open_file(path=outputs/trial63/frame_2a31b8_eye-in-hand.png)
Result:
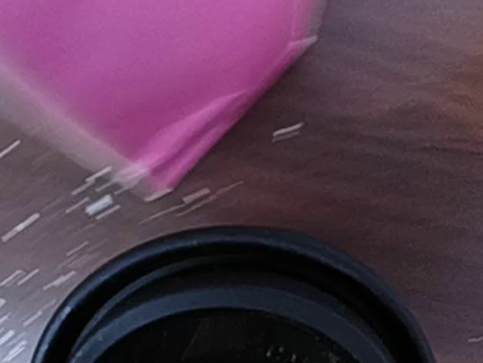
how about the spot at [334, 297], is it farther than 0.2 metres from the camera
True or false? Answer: False
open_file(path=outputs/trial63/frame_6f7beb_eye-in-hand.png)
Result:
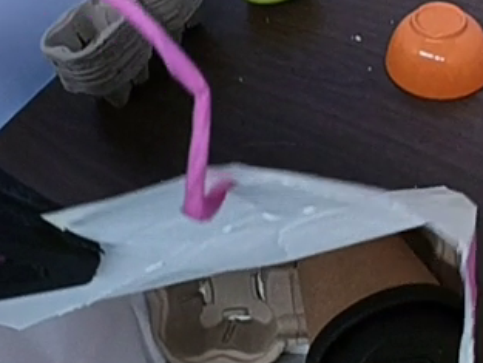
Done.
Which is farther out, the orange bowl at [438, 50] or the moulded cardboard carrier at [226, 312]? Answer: The orange bowl
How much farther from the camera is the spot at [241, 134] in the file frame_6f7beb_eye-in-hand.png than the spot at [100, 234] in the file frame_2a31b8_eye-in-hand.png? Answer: 0.280 metres
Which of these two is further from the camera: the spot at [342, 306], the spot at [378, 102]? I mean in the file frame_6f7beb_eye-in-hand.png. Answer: The spot at [378, 102]
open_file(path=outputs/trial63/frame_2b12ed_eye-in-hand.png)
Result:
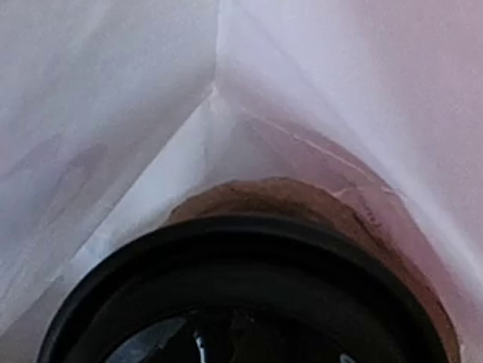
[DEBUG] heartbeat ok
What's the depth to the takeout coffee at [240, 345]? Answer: Roughly 0.083 metres
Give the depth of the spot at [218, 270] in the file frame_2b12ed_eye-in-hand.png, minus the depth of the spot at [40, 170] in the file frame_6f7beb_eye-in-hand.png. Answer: -0.507 metres
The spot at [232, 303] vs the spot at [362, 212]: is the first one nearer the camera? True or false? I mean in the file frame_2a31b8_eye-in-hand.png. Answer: True
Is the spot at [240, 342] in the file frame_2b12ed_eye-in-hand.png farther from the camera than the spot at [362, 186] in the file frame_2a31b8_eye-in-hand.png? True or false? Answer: False
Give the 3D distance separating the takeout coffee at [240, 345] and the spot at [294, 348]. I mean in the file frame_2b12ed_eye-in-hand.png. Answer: Roughly 0.009 metres
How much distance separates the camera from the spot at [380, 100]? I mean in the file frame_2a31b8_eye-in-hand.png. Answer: Roughly 0.265 metres
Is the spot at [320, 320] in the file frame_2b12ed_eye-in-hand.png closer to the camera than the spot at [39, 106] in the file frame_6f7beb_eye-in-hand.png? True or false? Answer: True
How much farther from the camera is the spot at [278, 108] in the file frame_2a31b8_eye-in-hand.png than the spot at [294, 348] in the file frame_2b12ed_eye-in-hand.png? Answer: 0.182 metres
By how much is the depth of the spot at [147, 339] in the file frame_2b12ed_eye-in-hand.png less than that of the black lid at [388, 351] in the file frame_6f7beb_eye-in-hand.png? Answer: 0.176 metres
